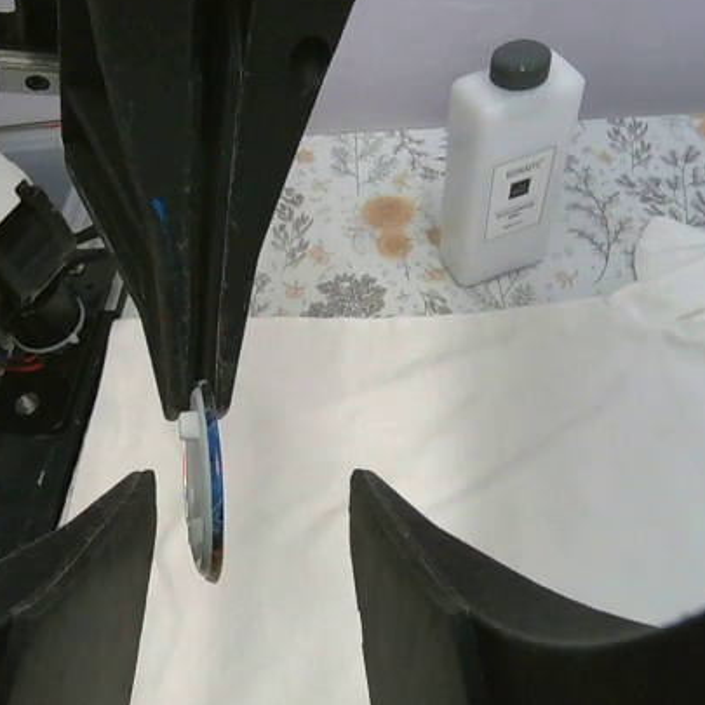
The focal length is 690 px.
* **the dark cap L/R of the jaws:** right
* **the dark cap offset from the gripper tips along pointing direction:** 34cm
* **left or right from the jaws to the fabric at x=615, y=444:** right
